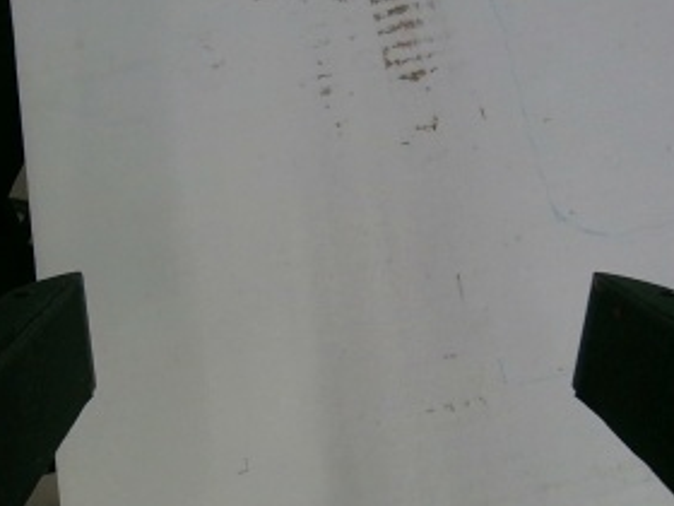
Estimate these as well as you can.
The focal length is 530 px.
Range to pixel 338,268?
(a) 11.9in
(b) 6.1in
(a) 11.9in
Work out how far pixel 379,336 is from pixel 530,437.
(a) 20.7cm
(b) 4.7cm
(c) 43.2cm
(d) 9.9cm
(d) 9.9cm
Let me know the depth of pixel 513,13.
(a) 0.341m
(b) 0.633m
(a) 0.341m
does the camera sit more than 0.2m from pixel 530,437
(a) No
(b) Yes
(b) Yes
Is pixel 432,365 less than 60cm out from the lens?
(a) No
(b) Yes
(b) Yes
